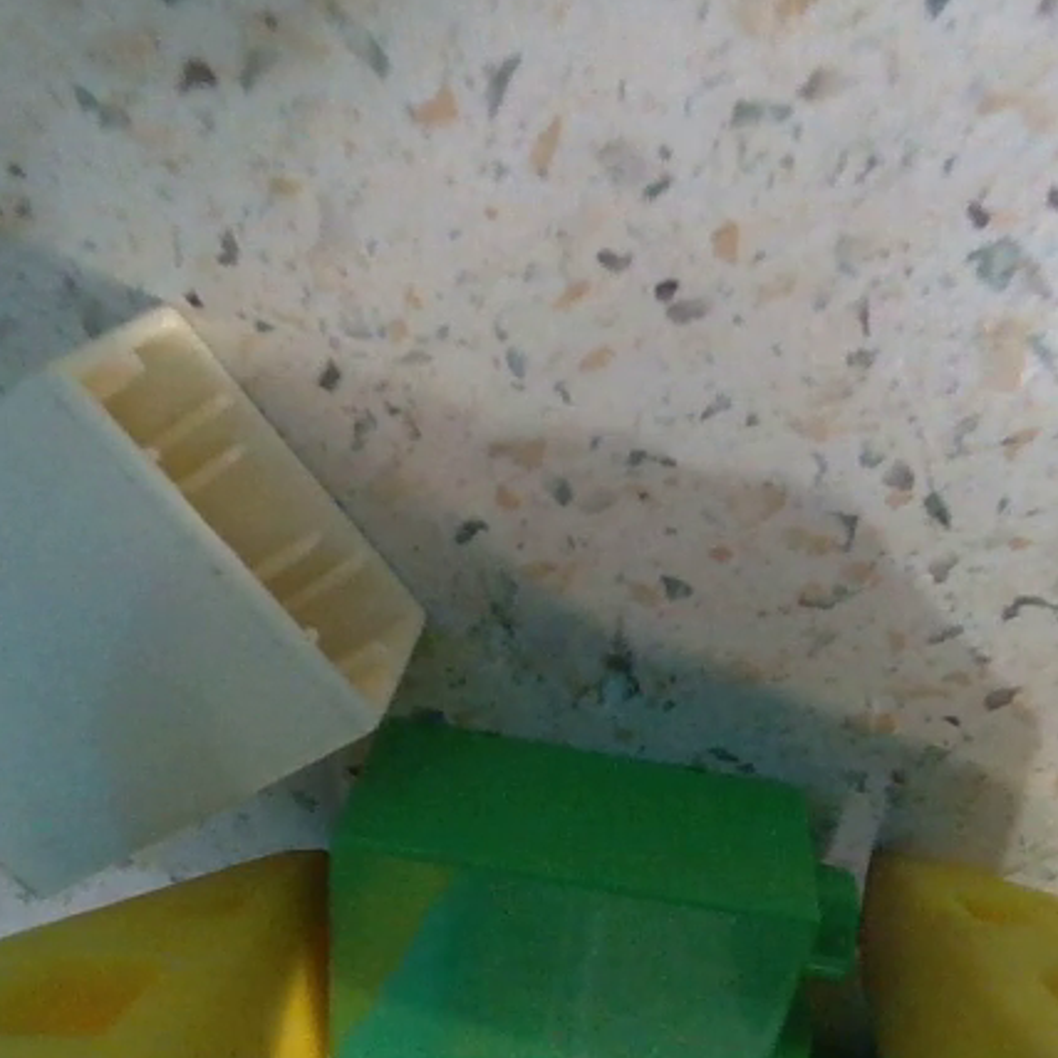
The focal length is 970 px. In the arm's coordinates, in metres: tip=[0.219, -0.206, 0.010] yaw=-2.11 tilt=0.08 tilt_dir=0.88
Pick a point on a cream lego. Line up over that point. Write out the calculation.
Cream lego: pixel (68, 630)
Where the gripper would land: (600, 908)
Gap right in the image ≈ -0.036 m
Gap up in the image ≈ 0.038 m
Image right, in the arm's axes = (cos(yaw), sin(yaw)) = (cos(-2.11), sin(-2.11)) = (-0.513, -0.858)
Image up, in the arm's axes = (-sin(yaw), cos(yaw)) = (0.858, -0.513)
Move = gap right · image right + gap up · image up = -0.036 · (-0.513, -0.858) + 0.038 · (0.858, -0.513) = (0.051, 0.011) m
Goal = tip + move = (0.219, -0.206) + (0.051, 0.011) = (0.270, -0.195) m
Length of the move = √(0.051² + 0.011²) = 0.052 m
Already lined up (within 0.02 m)? 0.052 ≥ 0.02, so no
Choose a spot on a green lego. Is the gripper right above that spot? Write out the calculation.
Green lego: pixel (576, 940)
Where the gripper would land: (600, 908)
Gap right in the image ≈ -0.001 m
Gap up in the image ≈ 0.011 m (measured in the arm's xy plane; from this camera angle, the point appears below the landing spot)
Image right, in the arm's axes = (cos(yaw), sin(yaw)) = (cos(-2.11), sin(-2.11)) = (-0.513, -0.858)
Image up, in the arm's axes = (-sin(yaw), cos(yaw)) = (0.858, -0.513)
Move = gap right · image right + gap up · image up = -0.001 · (-0.513, -0.858) + 0.011 · (0.858, -0.513) = (0.010, -0.005) m
Goal = tip + move = (0.219, -0.206) + (0.010, -0.005) = (0.229, -0.211) m
Length of the move = √(0.010² + (-0.005)²) = 0.011 m
Lined up (within 0.02 m)? 0.011 < 0.02, so yes
